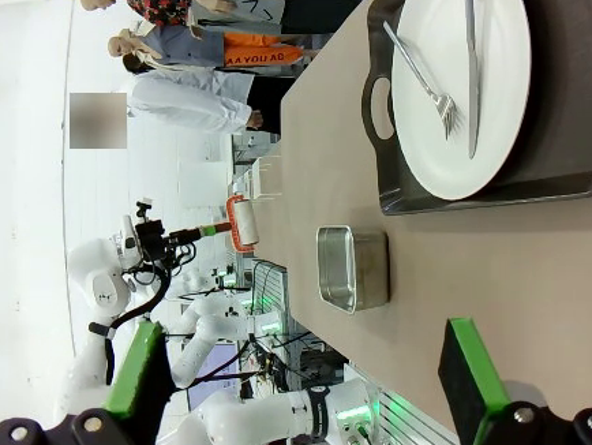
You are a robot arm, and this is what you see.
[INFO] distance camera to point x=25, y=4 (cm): 386.4
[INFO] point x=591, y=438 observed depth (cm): 8.4
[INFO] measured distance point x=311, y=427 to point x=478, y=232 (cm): 80.8
